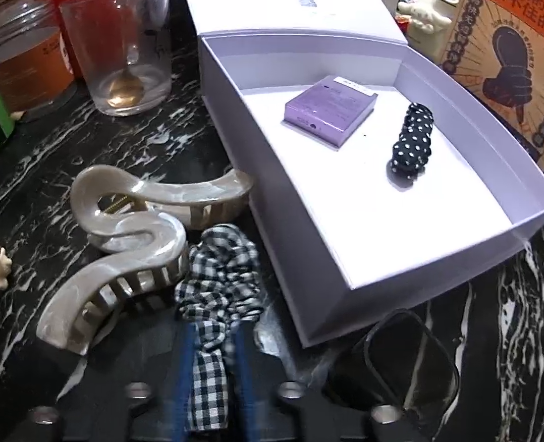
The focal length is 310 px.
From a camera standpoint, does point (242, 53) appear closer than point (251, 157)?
No

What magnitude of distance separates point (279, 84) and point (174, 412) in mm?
274

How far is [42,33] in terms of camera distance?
181 millimetres

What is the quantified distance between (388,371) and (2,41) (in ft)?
1.200

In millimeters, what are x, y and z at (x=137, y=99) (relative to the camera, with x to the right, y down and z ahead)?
(-105, -101, 222)

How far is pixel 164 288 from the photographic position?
14.5cm

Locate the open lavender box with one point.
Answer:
(372, 267)

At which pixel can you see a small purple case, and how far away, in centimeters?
[331,110], 23.1 centimeters

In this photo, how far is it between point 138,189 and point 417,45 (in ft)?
1.601

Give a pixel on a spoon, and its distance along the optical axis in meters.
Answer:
(125,90), 0.211 meters

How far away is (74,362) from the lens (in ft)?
0.377

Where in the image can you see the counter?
(498, 332)

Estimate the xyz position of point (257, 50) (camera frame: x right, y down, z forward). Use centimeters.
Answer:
(-0.6, -14.7, 23.8)

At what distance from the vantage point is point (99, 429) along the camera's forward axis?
51mm

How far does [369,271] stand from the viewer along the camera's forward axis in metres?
0.166

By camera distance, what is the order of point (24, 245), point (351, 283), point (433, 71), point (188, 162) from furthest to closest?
point (433, 71), point (188, 162), point (24, 245), point (351, 283)

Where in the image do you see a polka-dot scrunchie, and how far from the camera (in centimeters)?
(412, 141), 21.3 centimeters

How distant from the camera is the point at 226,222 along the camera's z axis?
16.2 centimetres

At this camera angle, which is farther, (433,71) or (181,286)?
(433,71)

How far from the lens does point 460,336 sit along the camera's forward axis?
0.151 meters

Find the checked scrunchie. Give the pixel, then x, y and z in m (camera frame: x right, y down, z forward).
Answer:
(215, 287), at (-0.023, 0.027, 0.124)

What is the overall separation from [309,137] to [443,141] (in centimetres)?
14.5

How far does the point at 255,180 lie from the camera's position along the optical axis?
0.528ft
